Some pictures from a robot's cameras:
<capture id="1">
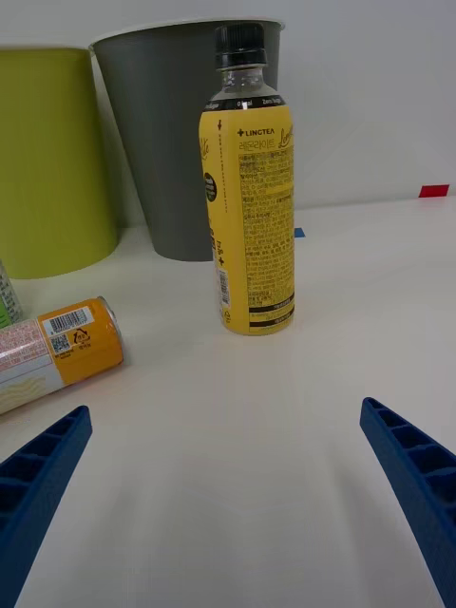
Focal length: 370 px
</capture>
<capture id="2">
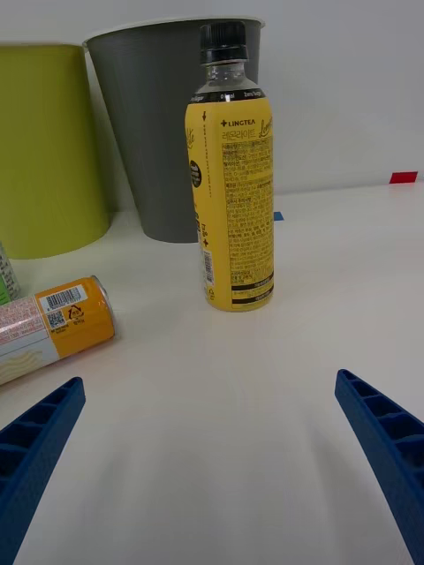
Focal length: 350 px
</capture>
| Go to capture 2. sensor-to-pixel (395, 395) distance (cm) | 20.9 |
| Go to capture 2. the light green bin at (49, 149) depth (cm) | 38.8 |
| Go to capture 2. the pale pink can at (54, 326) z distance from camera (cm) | 23.8 |
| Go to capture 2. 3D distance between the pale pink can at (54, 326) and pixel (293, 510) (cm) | 18.3 |
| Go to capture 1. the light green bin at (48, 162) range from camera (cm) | 38.6 |
